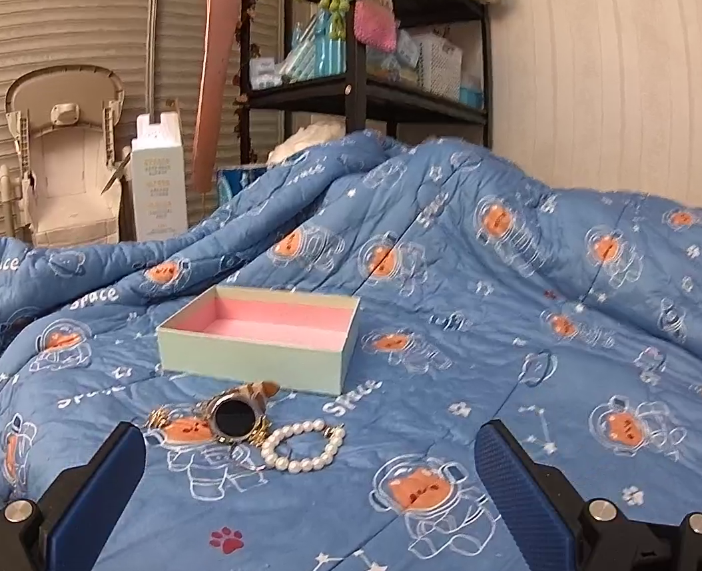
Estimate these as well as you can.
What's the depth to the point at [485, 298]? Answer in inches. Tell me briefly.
The camera sees the point at [485, 298] at a depth of 23.8in.

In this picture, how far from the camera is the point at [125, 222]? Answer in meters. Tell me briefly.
Relative to the camera, the point at [125, 222] sits at a depth of 1.405m.

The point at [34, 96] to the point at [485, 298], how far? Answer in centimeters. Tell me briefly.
A string stretched from the point at [34, 96] to the point at [485, 298] would measure 161.9cm.

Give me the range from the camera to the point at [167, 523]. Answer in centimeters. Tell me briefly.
The distance from the camera to the point at [167, 523] is 21.3cm.

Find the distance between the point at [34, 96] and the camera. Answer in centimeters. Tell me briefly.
The range from the camera to the point at [34, 96] is 106.7cm.

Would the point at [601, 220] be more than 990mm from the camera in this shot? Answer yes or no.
No.

